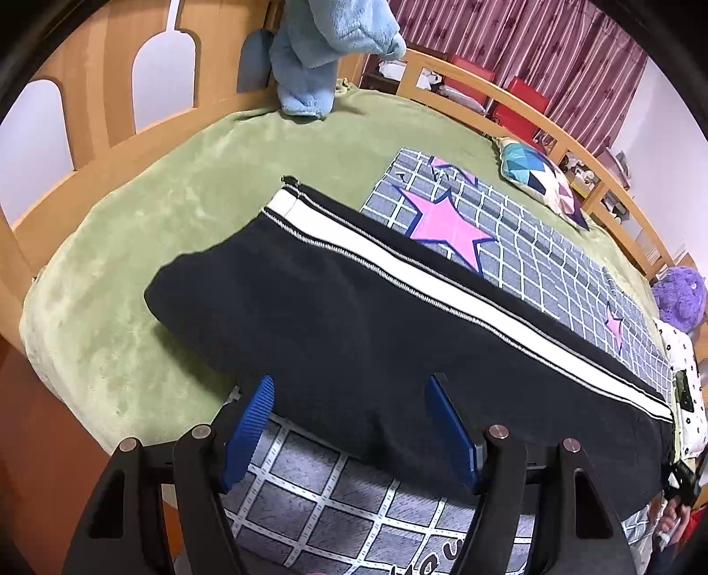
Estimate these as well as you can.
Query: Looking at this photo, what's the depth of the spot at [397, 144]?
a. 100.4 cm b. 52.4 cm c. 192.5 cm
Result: b. 52.4 cm
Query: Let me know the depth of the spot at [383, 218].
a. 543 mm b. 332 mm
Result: b. 332 mm
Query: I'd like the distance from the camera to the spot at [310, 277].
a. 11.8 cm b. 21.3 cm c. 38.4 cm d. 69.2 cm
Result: b. 21.3 cm
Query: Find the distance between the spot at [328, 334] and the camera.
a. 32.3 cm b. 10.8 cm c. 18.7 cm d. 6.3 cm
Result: c. 18.7 cm
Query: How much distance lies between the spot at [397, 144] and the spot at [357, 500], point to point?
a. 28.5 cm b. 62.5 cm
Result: b. 62.5 cm
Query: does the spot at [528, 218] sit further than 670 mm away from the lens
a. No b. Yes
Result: a. No
